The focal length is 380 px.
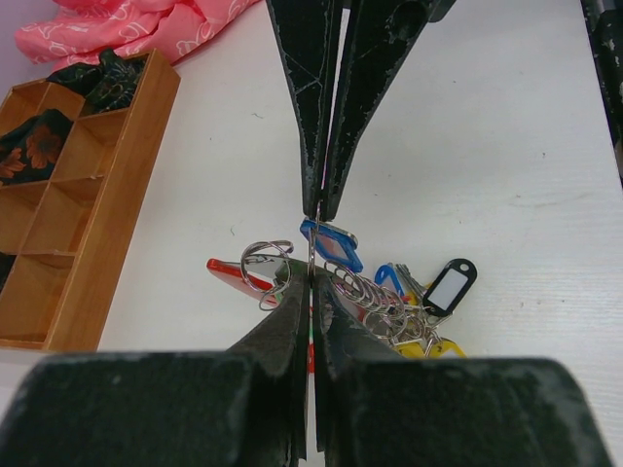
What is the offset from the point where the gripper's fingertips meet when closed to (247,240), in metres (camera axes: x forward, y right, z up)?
(0.194, -0.060, 0.012)

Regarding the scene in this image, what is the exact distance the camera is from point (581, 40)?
31.3cm

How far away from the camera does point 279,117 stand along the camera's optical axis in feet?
1.290

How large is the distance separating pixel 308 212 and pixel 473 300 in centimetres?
17.1

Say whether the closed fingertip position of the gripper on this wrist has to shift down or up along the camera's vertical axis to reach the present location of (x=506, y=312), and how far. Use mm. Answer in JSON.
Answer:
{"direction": "down", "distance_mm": 34}

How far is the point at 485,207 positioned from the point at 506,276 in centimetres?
5.5

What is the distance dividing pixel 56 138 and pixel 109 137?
0.054m

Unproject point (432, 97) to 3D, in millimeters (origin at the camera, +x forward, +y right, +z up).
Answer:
(340, 104, 121)

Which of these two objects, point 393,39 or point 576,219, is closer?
point 393,39

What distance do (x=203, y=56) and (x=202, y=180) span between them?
0.635 feet

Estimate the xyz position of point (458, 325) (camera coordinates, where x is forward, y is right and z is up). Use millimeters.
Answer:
(257, 96, -63)

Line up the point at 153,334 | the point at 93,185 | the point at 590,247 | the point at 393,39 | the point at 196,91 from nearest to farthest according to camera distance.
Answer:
the point at 393,39 < the point at 590,247 < the point at 153,334 < the point at 93,185 < the point at 196,91

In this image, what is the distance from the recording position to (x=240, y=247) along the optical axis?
34.4cm

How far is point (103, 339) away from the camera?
13.93 inches

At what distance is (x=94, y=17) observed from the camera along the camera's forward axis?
502 millimetres

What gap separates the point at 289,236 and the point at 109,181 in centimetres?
19.2

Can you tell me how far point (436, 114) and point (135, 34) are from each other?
39.1 cm

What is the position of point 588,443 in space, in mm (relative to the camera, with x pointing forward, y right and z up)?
(29, 21, -16)

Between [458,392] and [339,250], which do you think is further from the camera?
[339,250]

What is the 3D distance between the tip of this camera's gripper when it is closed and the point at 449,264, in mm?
157

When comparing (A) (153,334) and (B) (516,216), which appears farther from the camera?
(A) (153,334)

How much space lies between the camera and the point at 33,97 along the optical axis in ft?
1.714

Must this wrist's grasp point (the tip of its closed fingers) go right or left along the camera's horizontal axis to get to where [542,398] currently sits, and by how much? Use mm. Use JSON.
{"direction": "right", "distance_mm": 21}

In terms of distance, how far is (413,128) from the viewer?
0.333 metres

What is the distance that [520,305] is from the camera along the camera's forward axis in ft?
0.818

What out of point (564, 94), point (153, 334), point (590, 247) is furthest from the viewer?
point (153, 334)

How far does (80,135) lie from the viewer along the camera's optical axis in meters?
0.431
